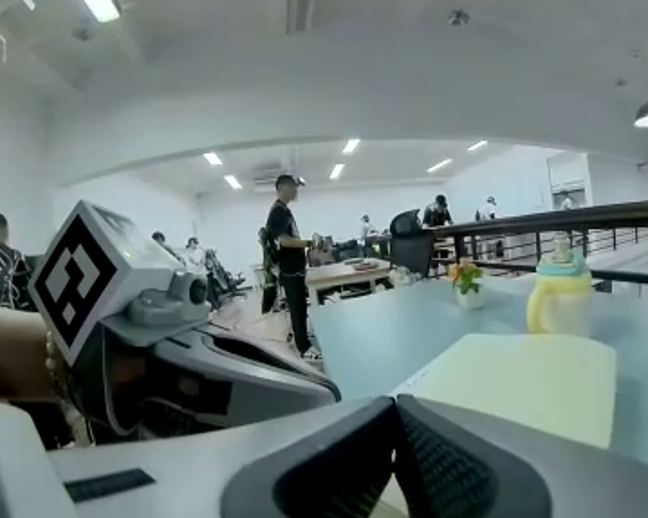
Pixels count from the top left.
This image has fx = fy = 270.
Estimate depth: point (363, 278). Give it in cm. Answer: Approximately 218.9cm.
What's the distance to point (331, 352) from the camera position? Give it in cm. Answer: Its depth is about 63.2cm.
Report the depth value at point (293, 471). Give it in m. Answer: Approximately 0.061m.
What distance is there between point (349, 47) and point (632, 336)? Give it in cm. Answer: Roughly 344.3cm in a straight line.
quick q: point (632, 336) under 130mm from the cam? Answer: No.
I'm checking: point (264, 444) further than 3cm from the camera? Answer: Yes.
